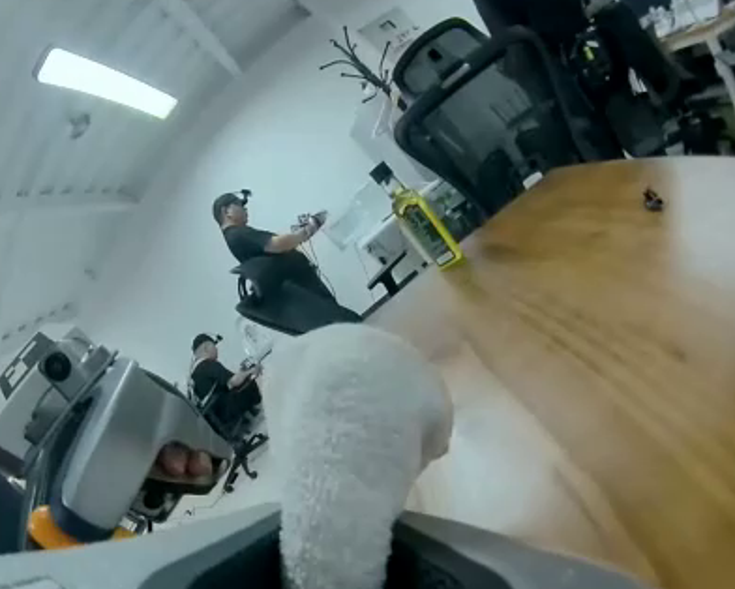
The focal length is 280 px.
(1) Give me the range from the camera to the spot at (304,269). [m]
Solution: About 1.41 m.
(2) Estimate the real-world distance between the spot at (304,269) and the spot at (351,422). [m]
Solution: About 1.38 m.
(3) Quick one: depth of the spot at (141,158)? [m]
Solution: About 2.37 m.
(4) How much extra distance from the camera does the spot at (145,278) have compared with the spot at (351,422)? [m]
Solution: About 2.65 m.
